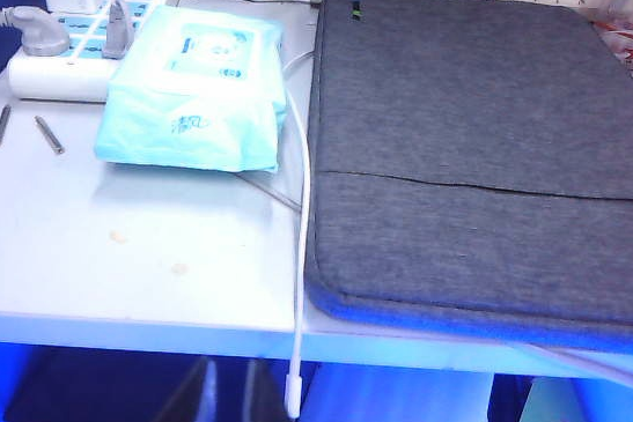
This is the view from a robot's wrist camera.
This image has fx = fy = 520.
Q: Please estimate the fingertips' distance from the pale blue wipes packet @ (x=194, y=90). Use millimetres.
A: 270
Q: In this image, how far are the gripper's fingertips from the gray bag @ (x=470, y=154)? Use millimetres.
A: 303
Q: How far does the arm still need to advance before the fingertips are even with the power strip @ (x=78, y=47)? Use millimetres.
A: 348
Q: How big is the sideways gap from the hand to the power strip @ (x=78, y=47), and which way? Use millimetres. Use signs: + is right.
A: -160
